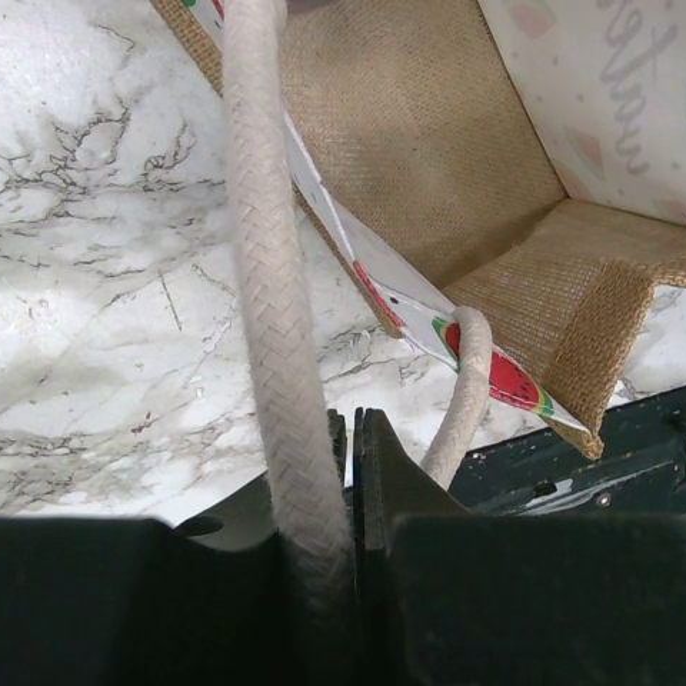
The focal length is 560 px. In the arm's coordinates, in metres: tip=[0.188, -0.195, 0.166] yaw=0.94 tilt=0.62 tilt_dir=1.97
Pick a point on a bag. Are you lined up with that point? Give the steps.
Bag: at (412, 122)
Where the gripper would land, going straight down: (258, 288)
Offset right in the image ≈ 0.081 m
Offset up in the image ≈ 0.079 m
Image right, in the arm's axes = (cos(yaw), sin(yaw)) = (cos(0.94), sin(0.94)) = (0.590, 0.808)
Image up, in the arm's axes = (-sin(yaw), cos(yaw)) = (-0.808, 0.590)
Move = offset right × image right + offset up × image up = 0.081 × (0.590, 0.808) + 0.079 × (-0.808, 0.590) = (-0.016, 0.112) m
Target = tip + move = (0.188, -0.195) + (-0.016, 0.112) = (0.172, -0.083) m
Distance to move = √((-0.016)² + 0.112²) = 0.113 m
Lined up (within 0.02 m)? 0.113 ≥ 0.02, so no
